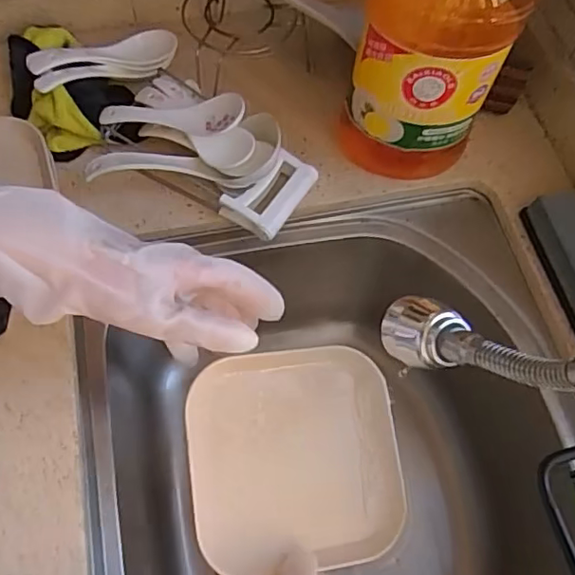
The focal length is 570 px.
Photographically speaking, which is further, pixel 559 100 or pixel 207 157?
pixel 559 100

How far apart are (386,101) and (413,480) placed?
1.892 feet

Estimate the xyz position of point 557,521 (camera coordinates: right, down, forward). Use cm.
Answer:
(12.7, 11.0, 27.4)

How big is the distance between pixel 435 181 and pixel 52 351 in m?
0.37

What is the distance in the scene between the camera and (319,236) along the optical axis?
1.790 feet

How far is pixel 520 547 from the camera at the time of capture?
29.33 inches

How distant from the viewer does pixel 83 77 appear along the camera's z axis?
0.53 metres

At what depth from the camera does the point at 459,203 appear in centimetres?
56.3

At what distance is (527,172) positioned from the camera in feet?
1.82

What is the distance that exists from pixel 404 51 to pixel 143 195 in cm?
25.1

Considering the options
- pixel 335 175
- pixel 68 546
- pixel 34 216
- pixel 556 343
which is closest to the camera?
pixel 34 216

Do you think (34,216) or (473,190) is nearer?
(34,216)

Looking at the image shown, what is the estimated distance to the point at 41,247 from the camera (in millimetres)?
305

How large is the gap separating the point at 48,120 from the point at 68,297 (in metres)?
0.27

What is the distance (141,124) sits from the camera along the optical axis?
0.51 metres

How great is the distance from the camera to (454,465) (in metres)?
0.82

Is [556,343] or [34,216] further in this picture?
[556,343]

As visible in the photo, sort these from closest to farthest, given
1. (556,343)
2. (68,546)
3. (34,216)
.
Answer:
(34,216), (68,546), (556,343)

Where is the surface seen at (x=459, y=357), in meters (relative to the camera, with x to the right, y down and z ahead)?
(0.090, 0.037, 0.304)

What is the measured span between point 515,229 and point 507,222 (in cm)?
1.2

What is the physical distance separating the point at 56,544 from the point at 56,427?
80 millimetres

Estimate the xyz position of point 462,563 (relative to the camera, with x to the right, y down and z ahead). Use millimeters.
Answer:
(232, 368, 767)

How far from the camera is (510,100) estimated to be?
55.1 cm
